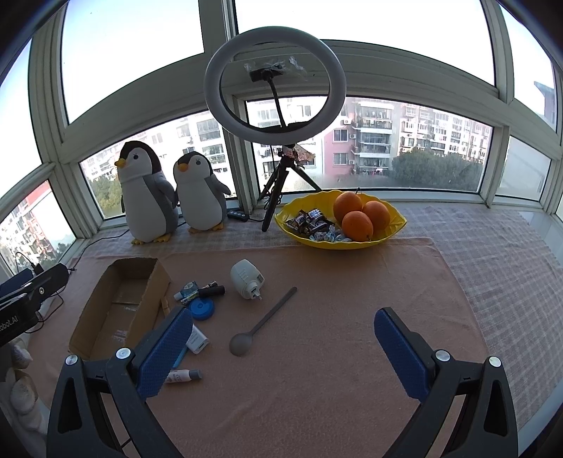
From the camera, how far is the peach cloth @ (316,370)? 273 mm
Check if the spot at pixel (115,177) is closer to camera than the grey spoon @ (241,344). no
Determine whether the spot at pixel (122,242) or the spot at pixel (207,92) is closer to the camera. the spot at pixel (207,92)
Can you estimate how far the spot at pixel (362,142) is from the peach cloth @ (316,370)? 564 mm
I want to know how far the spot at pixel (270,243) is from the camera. 507 mm
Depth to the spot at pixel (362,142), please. 532 mm
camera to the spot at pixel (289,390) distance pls 253 mm
